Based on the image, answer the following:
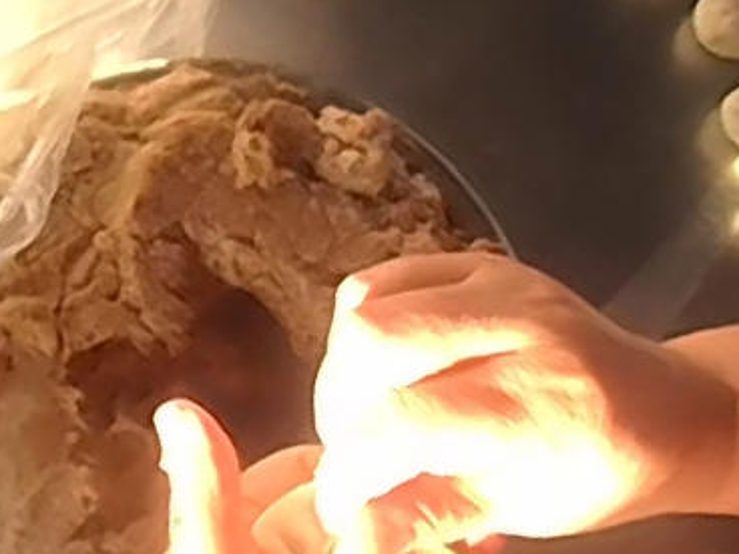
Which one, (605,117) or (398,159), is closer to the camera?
(398,159)

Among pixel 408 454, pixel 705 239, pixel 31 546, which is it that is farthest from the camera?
pixel 705 239

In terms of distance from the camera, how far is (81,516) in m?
0.44

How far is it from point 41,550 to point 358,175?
0.653 ft

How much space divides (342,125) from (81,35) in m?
0.12

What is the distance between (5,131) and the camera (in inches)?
17.13

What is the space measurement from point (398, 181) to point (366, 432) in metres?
0.24

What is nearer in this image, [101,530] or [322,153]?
[101,530]

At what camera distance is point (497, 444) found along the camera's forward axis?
0.29m

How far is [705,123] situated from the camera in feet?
2.33

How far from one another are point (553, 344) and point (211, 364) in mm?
261

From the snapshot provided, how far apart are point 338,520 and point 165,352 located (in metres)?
0.20

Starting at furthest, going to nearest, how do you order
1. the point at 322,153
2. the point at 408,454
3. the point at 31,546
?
the point at 322,153
the point at 31,546
the point at 408,454

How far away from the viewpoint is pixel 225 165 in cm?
49.9

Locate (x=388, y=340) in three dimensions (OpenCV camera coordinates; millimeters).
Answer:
(4, 15, 296)

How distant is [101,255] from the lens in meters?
0.49

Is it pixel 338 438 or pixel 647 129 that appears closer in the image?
pixel 338 438

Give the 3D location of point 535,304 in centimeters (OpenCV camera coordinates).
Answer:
(4.1, 0.7, 30.9)

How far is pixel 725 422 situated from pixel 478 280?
0.269ft

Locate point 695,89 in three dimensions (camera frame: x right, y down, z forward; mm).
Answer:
(183, -106, 718)

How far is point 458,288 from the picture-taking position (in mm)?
308

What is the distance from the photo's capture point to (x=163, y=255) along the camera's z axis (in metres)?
0.49

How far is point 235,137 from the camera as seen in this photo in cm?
49.9
